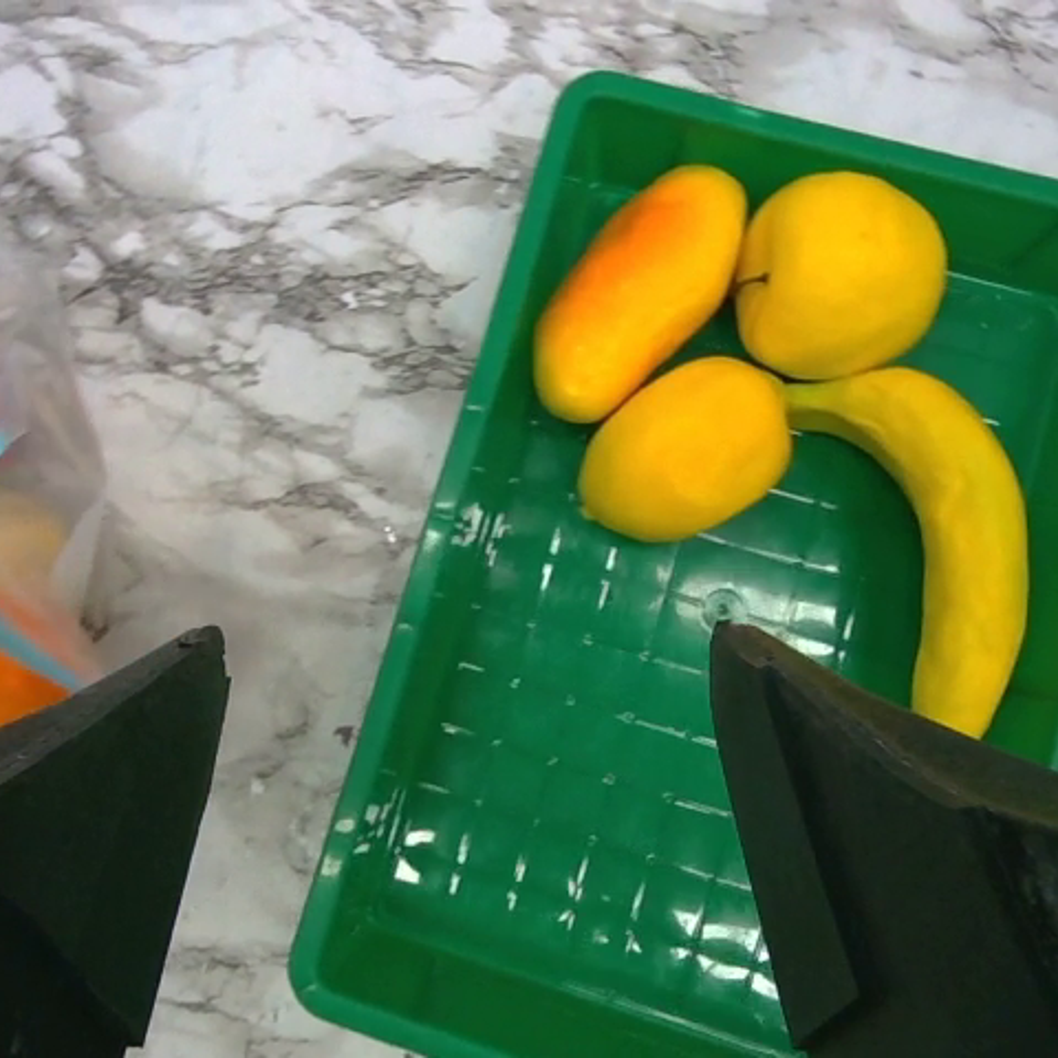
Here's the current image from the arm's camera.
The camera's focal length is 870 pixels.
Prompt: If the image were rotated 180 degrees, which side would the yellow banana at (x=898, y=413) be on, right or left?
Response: left

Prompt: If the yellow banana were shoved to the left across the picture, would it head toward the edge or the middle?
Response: the middle

